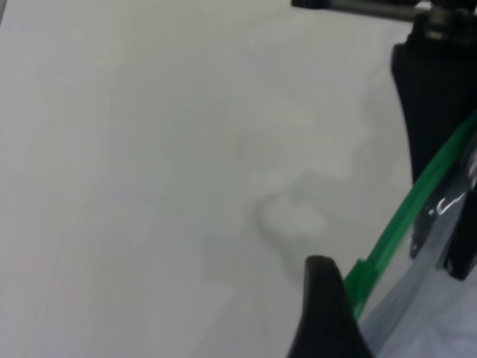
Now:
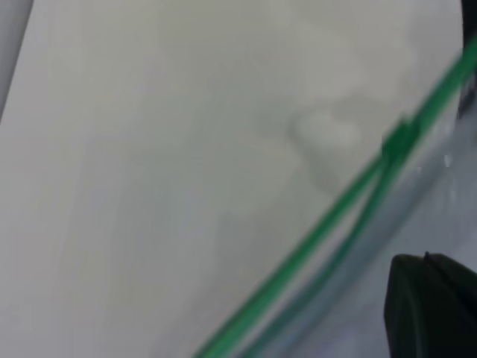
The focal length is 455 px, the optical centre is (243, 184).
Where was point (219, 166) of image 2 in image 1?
[176, 234]
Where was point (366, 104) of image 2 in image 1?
[318, 166]
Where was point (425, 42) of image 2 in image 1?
[372, 104]
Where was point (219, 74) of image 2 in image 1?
[175, 138]
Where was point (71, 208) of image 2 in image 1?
[24, 285]
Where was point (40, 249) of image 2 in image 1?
out of view
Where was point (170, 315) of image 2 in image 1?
out of view
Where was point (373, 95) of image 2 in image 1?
[325, 157]
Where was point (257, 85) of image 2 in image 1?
[212, 149]
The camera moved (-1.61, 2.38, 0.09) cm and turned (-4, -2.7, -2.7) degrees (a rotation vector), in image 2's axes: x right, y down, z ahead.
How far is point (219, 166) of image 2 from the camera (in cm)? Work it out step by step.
In image 1: (176, 234)
Lens distortion: small
With the camera's turn undone = (176, 234) rotated by (4, 2.7, 2.7) degrees = (197, 199)
Disparity in y = 199 - 166 = 33 px
Pixels from centre = 199 - 184 = 15 px
Depth = (focal length × move down - pixels from centre × move ahead) / disparity = (455 × 2.38 - 15 × 0.09) / 33 = (1082.9 - 1.35) / 33 = 1081.55 / 33 = 32.8 cm
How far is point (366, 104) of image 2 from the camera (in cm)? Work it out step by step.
In image 1: (318, 166)
Lens distortion: small
With the camera's turn undone = (318, 166) rotated by (4, 2.7, 2.7) degrees = (342, 138)
Disparity in y = 138 - 104 = 34 px
Pixels from centre = 138 - 184 = -46 px
Depth = (focal length × move down - pixels from centre × move ahead) / disparity = (455 × 2.38 - (-46) × 0.09) / 34 = (1082.9 - (-4.14)) / 34 = 1087.04 / 34 = 32.0 cm
